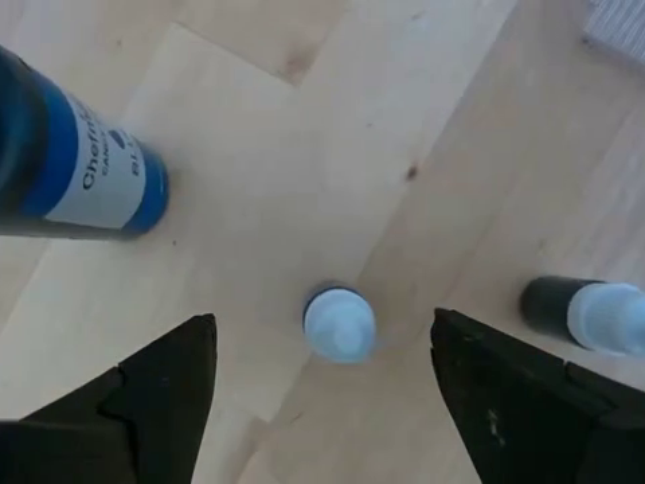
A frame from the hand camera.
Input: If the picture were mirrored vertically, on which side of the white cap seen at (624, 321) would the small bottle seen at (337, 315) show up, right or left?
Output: Left.
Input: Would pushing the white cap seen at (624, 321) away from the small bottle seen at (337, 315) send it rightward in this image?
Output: Yes.
